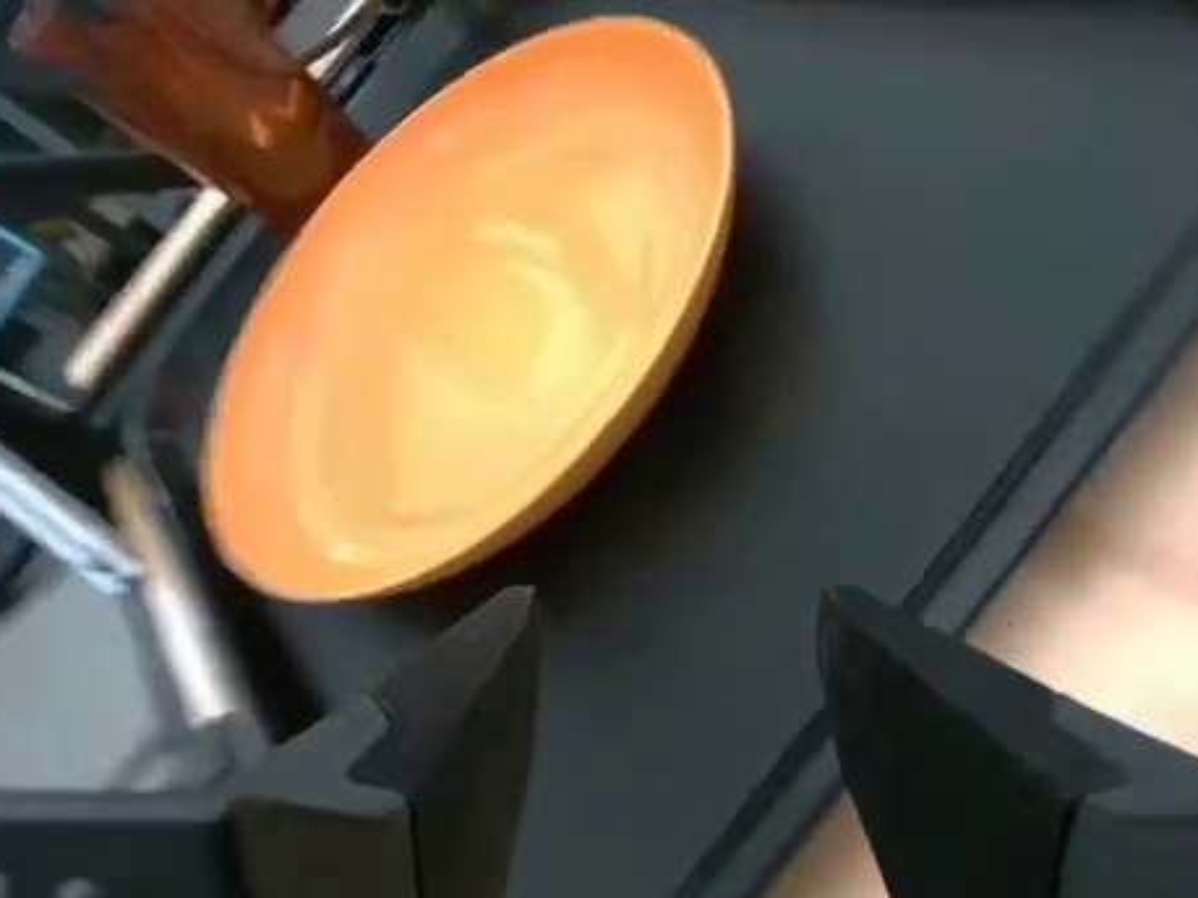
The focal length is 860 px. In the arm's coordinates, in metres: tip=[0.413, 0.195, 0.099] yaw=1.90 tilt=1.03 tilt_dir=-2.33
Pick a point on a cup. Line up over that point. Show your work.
Cup: pixel (181, 63)
Where the gripper would land: (944, 751)
Offset right in the image ≈ -0.225 m
Offset up in the image ≈ 0.289 m
Image right, in the arm's axes = (cos(yaw), sin(yaw)) = (cos(1.90), sin(1.90)) = (-0.323, 0.946)
Image up, in the arm's axes = (-sin(yaw), cos(yaw)) = (-0.946, -0.323)
Move = offset right · image right + offset up · image up = -0.225 · (-0.323, 0.946) + 0.289 · (-0.946, -0.323) = (-0.201, -0.306) m
Goal = tip + move = (0.413, 0.195) + (-0.201, -0.306) = (0.212, -0.111) m
Length of the move = √((-0.201)² + (-0.306)²) = 0.366 m
Lined up before moving (within 0.02 m)? 0.366 ≥ 0.02, so no
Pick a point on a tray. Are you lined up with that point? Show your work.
Tray: pixel (1034, 160)
Where the gripper would land: (944, 751)
Offset right in the image ≈ 0.052 m
Offset up in the image ≈ 0.156 m
Image right, in the arm's axes = (cos(yaw), sin(yaw)) = (cos(1.90), sin(1.90)) = (-0.323, 0.946)
Image up, in the arm's axes = (-sin(yaw), cos(yaw)) = (-0.946, -0.323)
Move = offset right · image right + offset up · image up = 0.052 · (-0.323, 0.946) + 0.156 · (-0.946, -0.323) = (-0.164, -0.001) m
Goal = tip + move = (0.413, 0.195) + (-0.164, -0.001) = (0.249, 0.194) m
Length of the move = √((-0.164)² + (-0.001)²) = 0.164 m
Lined up (within 0.02 m)? 0.164 ≥ 0.02, so no
